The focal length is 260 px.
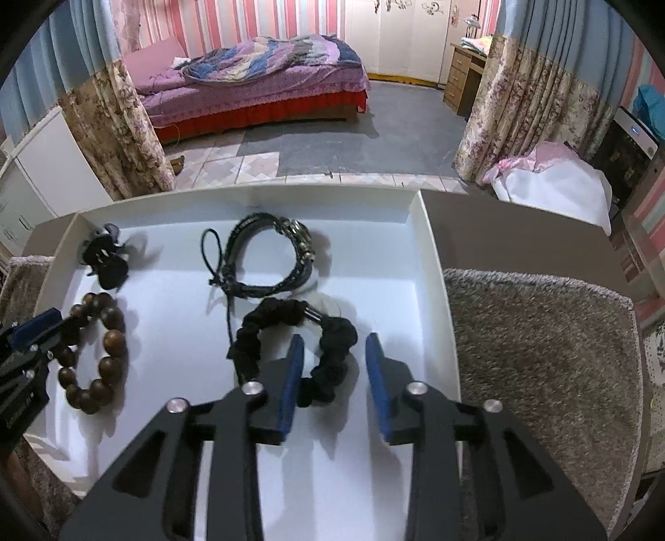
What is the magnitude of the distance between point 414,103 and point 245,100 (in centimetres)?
165.1

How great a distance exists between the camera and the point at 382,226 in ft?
0.61

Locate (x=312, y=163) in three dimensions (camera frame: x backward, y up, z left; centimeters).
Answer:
(-145.2, 66.9, 12.2)

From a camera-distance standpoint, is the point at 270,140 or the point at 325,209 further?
the point at 270,140

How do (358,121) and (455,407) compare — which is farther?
(358,121)

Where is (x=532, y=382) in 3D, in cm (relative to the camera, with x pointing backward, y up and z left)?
(-12.6, -7.6, -14.0)

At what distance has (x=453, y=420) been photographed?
0.06 m

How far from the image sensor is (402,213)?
178 mm

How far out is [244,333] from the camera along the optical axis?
0.416 ft

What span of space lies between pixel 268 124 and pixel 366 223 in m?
2.01

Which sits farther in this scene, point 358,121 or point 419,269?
point 358,121

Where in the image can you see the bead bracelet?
(112, 333)

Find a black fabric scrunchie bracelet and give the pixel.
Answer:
(274, 310)

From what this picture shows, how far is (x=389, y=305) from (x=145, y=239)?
0.21m

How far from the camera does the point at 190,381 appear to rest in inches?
5.07

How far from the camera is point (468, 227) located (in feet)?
0.65

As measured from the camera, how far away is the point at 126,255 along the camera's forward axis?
0.569ft

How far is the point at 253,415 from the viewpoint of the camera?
0.07 meters
